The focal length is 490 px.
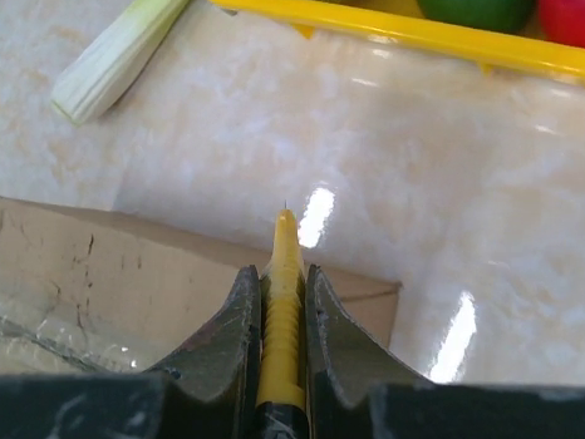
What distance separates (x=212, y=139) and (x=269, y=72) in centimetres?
6.8

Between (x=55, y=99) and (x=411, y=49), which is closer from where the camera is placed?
(x=411, y=49)

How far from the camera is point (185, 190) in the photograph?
39.5 centimetres

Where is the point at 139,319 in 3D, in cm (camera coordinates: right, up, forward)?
(-8.3, -5.4, 26.9)

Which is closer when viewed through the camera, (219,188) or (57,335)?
(57,335)

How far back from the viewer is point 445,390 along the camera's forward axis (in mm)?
34

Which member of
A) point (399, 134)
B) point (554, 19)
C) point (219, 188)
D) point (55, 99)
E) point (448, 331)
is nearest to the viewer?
point (554, 19)

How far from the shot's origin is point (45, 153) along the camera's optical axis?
490 mm

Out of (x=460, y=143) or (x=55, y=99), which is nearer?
(x=460, y=143)

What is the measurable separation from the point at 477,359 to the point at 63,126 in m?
0.421

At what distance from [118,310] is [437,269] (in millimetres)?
186

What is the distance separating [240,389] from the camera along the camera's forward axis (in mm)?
75

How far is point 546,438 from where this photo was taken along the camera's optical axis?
32mm

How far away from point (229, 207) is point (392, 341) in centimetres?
15.4

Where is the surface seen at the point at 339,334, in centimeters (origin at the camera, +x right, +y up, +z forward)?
(0.9, -2.2, 9.5)

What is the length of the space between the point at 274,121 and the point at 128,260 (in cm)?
14.8

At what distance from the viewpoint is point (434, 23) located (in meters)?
0.239

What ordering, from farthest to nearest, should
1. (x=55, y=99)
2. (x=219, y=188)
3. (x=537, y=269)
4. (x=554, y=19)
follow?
1. (x=55, y=99)
2. (x=219, y=188)
3. (x=537, y=269)
4. (x=554, y=19)

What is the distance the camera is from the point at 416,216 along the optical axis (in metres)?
0.301

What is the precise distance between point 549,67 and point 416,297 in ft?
0.483

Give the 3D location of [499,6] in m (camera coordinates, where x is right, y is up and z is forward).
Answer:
(0.102, 0.105, 0.239)

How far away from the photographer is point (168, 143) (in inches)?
16.08

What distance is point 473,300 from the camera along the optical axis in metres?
0.280
